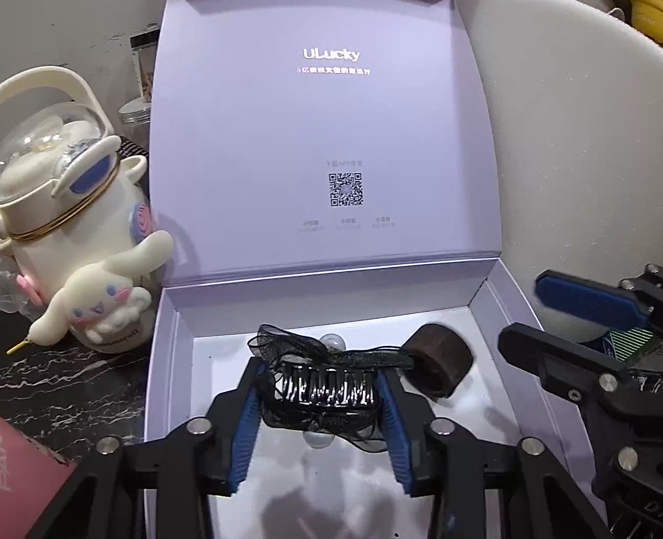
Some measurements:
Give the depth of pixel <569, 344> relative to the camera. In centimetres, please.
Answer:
Pixel <569, 344> sits about 8.3 cm away.
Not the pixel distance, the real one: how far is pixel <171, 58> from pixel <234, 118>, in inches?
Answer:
It comes to 2.6 in.
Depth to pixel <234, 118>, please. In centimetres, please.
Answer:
The depth is 15.7 cm.
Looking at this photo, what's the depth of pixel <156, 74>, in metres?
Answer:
Roughly 0.144 m.
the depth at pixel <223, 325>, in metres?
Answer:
Somewhere near 0.193 m.
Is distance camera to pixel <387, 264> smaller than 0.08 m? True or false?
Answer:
false
